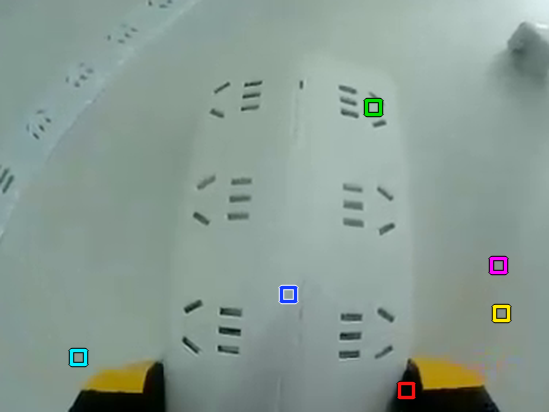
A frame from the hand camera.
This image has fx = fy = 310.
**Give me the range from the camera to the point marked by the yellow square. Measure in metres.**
Approx. 0.121 m

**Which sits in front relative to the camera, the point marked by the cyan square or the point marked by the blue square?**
The point marked by the blue square

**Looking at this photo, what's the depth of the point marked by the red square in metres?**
Approx. 0.086 m

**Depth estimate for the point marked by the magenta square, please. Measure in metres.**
Approx. 0.129 m

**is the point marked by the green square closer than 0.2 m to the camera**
Yes

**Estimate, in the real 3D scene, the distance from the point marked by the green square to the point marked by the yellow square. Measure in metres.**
Approx. 0.123 m

